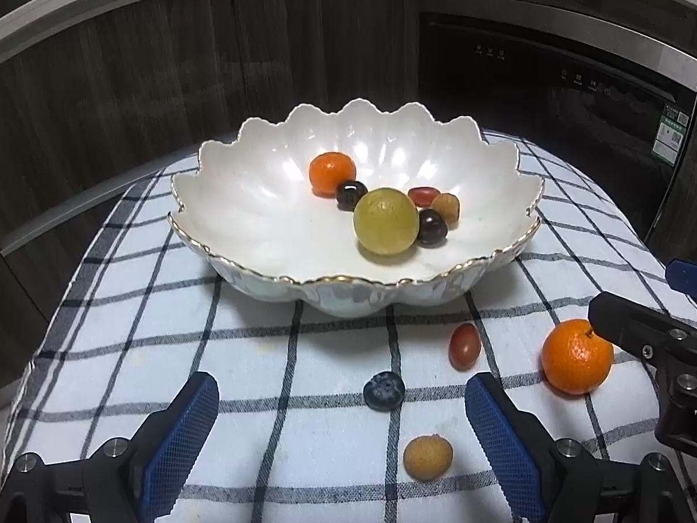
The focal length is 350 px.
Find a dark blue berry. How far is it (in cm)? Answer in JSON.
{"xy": [385, 391], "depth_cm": 17.5}
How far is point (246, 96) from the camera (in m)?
0.59
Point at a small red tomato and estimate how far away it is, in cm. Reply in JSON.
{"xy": [465, 345], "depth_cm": 19.1}
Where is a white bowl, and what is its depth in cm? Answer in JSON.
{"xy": [251, 215], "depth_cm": 30.2}
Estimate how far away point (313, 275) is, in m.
0.25
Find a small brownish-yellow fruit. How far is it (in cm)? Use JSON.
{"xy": [426, 456], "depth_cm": 14.2}
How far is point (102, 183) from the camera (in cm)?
53.2
